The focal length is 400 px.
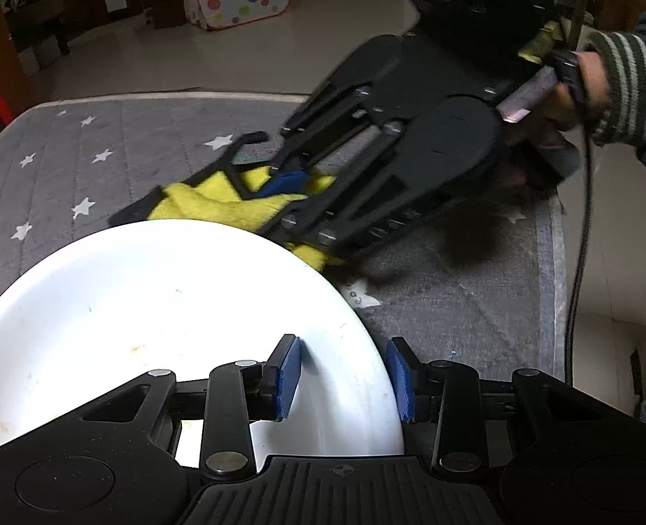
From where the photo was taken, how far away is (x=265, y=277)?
0.169m

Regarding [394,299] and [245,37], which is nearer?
[394,299]

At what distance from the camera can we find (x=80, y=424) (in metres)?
0.064

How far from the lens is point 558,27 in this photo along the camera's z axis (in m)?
0.111

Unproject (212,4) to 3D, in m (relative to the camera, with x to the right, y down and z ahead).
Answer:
(-0.860, -1.920, 2.445)

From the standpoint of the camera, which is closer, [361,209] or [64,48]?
[361,209]

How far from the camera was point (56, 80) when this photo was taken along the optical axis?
2514 millimetres

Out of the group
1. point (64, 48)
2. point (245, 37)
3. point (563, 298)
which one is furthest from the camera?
point (64, 48)

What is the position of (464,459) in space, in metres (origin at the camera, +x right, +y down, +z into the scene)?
(0.025, 0.036, 0.062)

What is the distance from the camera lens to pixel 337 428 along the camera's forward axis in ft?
0.427

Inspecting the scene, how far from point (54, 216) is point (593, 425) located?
0.365 m

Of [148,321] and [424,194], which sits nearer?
[424,194]

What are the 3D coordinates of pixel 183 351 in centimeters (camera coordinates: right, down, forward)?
(-6.7, 4.2, 17.9)

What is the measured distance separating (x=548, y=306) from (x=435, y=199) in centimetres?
10.3

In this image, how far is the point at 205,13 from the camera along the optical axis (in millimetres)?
2473

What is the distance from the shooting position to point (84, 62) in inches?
106.06

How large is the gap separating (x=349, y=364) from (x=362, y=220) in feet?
0.186

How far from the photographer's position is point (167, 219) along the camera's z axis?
0.615 ft

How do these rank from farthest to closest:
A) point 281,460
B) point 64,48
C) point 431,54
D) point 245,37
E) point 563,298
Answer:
point 64,48, point 245,37, point 563,298, point 431,54, point 281,460

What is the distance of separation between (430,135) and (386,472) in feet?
0.418

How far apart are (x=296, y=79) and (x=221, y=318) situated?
1.950 metres

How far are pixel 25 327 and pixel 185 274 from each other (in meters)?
0.095

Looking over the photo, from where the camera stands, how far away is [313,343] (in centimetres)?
15.0
